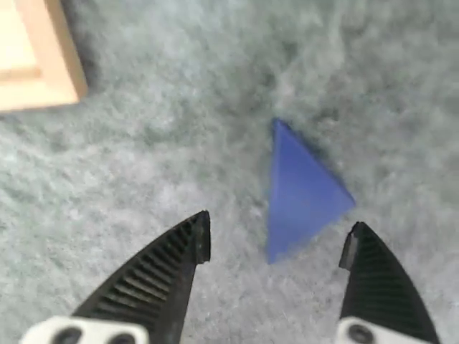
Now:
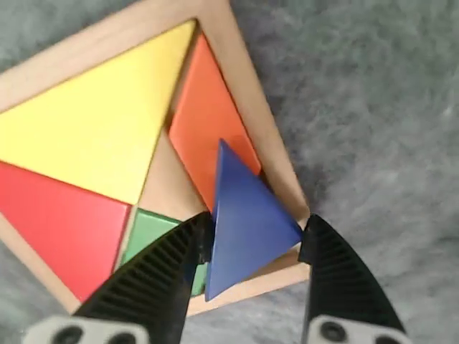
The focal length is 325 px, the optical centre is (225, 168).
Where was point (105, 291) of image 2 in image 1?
on the gripper
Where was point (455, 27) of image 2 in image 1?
out of view
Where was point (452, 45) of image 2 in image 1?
out of view
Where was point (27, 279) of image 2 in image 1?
out of view
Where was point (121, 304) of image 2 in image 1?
on the gripper
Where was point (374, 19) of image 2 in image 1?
out of view
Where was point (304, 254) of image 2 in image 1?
on the gripper
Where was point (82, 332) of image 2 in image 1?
on the gripper
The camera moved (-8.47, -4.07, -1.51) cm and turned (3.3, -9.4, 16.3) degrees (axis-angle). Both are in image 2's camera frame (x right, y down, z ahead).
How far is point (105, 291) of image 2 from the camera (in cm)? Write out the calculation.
In image 1: it moves with the camera, so can't triangulate
Depth ≈ 8.7 cm
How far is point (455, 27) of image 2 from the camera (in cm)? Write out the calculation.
In image 1: out of view, so can't triangulate
Depth ≈ 10.5 cm
